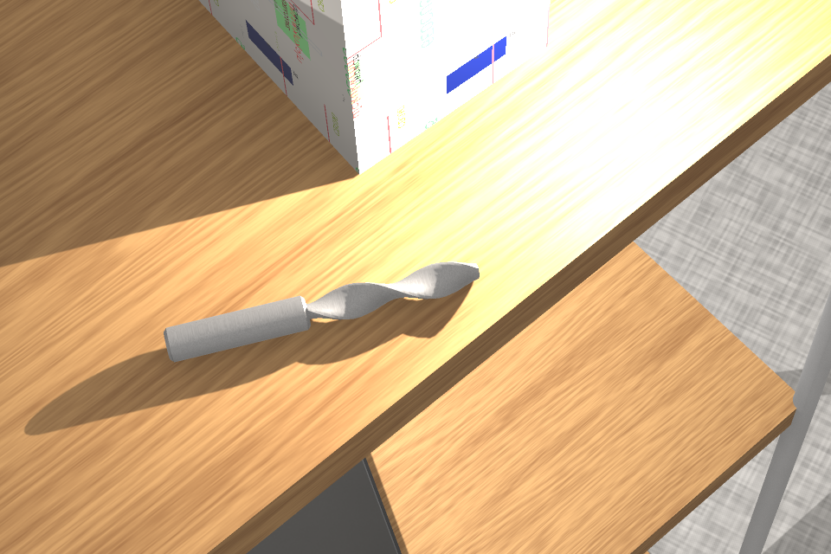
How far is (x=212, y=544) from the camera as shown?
0.457m

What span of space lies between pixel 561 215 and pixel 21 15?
16.5 cm

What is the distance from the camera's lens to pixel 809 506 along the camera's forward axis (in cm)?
114.1

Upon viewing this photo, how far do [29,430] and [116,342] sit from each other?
0.103 feet

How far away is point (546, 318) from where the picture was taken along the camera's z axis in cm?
83.5

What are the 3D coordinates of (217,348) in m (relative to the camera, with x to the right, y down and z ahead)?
(-0.050, 0.018, 0.477)

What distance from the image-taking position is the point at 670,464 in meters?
0.800

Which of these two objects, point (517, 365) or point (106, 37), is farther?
point (517, 365)

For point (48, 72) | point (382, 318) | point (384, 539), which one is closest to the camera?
point (382, 318)

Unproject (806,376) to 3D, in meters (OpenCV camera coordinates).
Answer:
(0.162, 0.041, 0.784)

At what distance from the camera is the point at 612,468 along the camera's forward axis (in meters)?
0.800

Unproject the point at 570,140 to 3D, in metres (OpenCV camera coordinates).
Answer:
(0.042, -0.037, 0.509)

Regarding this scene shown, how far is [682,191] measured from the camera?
51.4 centimetres

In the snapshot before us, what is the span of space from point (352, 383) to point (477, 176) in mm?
69

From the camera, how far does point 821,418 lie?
1168 mm

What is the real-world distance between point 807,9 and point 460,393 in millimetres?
330

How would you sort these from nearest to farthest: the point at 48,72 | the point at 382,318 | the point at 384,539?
the point at 382,318
the point at 48,72
the point at 384,539

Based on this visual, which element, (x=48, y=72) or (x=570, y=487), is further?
(x=570, y=487)

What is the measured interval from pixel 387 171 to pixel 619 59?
0.073 meters

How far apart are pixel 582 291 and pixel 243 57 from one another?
345mm

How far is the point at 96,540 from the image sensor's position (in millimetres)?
459

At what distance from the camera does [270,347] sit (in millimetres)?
482

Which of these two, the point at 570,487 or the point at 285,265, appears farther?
the point at 570,487
